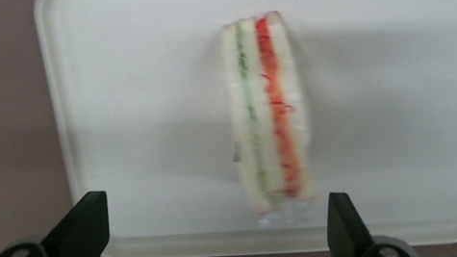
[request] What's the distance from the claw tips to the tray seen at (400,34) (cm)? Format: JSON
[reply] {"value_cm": 21.7}
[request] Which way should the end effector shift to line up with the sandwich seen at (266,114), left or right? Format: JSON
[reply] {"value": "right"}
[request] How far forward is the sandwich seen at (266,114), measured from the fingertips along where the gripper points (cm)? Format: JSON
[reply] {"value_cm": 8.1}
